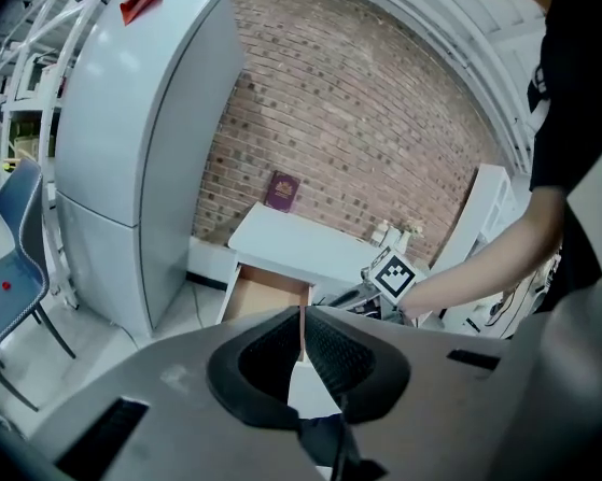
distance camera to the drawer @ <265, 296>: 25 inches
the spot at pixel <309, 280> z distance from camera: 23 inches
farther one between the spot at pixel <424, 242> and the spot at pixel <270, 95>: The spot at pixel <424, 242>
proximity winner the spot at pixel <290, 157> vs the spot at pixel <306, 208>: The spot at pixel <290, 157>
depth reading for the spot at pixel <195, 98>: 15 inches
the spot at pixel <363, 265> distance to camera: 29 inches
